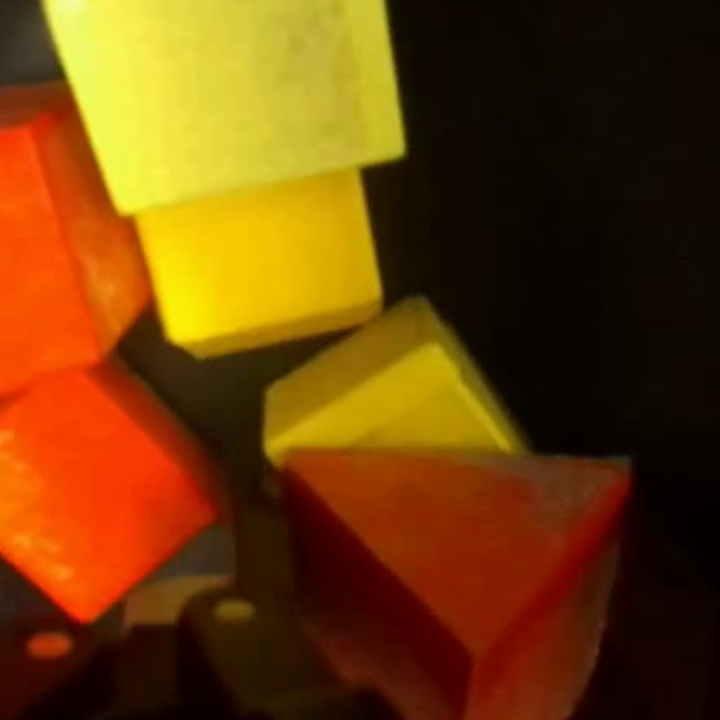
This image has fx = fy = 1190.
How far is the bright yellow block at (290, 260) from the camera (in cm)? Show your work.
Physical span ≈ 2.7 cm
Opposite edges: (154, 288), (373, 244)
Span in pixels = √((373 − 154)² + (288 − 244)²) = 223 px
Depth = focal length × physical span ÷ span in pixels = 1190 × 2.7 ÷ 223 = 14.4 cm
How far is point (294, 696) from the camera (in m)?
0.101
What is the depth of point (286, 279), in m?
0.147
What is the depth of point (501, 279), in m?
0.168
